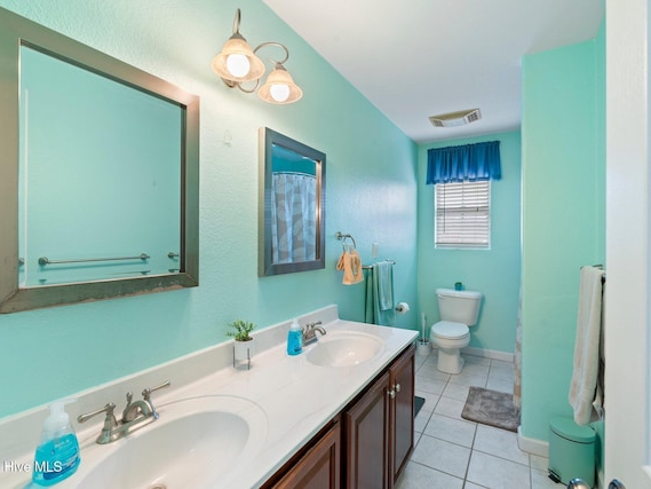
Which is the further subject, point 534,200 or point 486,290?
point 486,290

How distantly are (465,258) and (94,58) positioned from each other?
355 centimetres

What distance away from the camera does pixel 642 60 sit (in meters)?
0.47

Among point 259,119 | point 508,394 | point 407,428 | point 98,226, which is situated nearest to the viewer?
point 98,226

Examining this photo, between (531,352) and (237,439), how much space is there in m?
1.92

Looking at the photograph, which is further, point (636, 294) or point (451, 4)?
point (451, 4)

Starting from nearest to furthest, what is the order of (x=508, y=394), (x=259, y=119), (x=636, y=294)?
(x=636, y=294) → (x=259, y=119) → (x=508, y=394)

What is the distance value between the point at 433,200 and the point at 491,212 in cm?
64

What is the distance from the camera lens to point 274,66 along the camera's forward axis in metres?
1.53

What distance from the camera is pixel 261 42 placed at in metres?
1.47

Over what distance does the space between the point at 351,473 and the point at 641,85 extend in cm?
132

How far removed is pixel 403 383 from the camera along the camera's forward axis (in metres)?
1.62

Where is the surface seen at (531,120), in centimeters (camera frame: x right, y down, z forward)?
(130, -78, 197)

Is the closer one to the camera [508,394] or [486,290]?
[508,394]

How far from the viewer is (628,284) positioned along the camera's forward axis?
51cm

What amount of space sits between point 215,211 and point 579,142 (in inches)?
82.1

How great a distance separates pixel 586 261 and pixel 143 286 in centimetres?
229

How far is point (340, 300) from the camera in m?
2.12

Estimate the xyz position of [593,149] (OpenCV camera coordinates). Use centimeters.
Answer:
(154, -55, 181)

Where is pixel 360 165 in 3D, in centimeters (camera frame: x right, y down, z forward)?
(27, -60, 239)

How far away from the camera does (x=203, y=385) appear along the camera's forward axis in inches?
44.9

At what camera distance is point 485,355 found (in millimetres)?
3489

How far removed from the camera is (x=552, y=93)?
6.30ft
